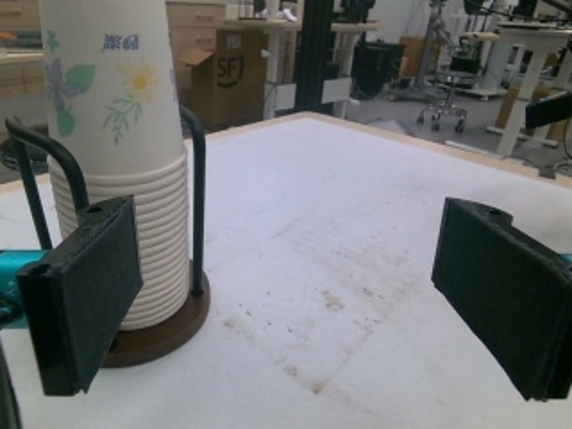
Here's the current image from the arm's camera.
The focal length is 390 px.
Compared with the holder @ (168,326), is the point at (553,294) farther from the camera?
No
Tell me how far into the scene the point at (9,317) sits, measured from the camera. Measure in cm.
Roughly 6.5 centimetres
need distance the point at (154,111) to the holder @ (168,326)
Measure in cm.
Roughly 12.8 centimetres
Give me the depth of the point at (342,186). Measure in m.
Roughly 0.466 metres
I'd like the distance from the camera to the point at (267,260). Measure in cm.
Roughly 31.9 centimetres
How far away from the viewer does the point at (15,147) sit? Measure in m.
Roughly 0.186 metres
